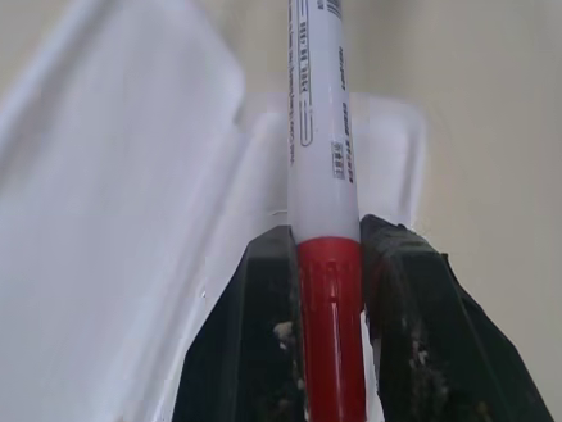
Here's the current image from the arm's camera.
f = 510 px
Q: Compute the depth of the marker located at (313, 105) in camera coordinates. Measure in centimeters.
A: roughly 11.3 centimeters
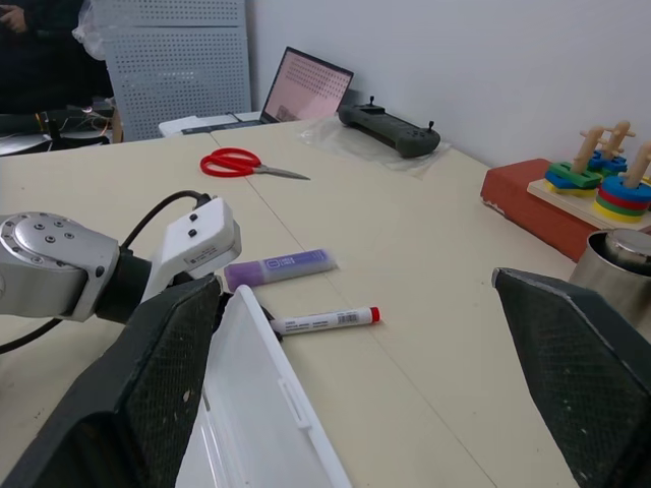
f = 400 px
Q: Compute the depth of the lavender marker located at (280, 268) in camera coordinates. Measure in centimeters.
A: roughly 41.6 centimeters
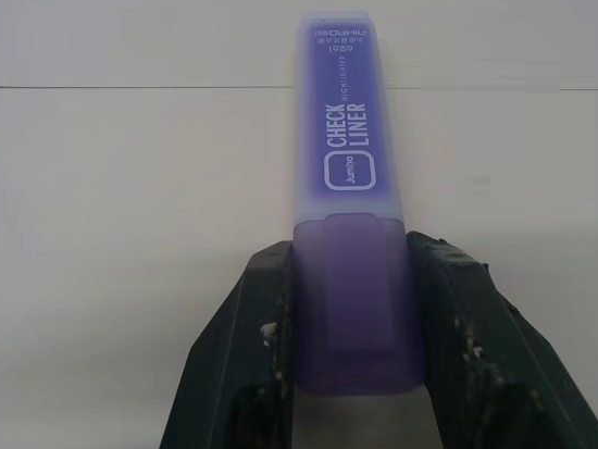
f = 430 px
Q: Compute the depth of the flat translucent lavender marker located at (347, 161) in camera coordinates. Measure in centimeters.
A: roughly 10.2 centimeters
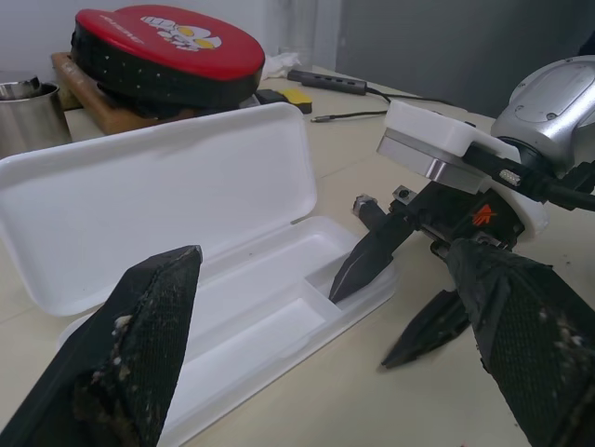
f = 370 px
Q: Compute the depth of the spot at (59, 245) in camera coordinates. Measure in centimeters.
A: roughly 20.6 centimeters
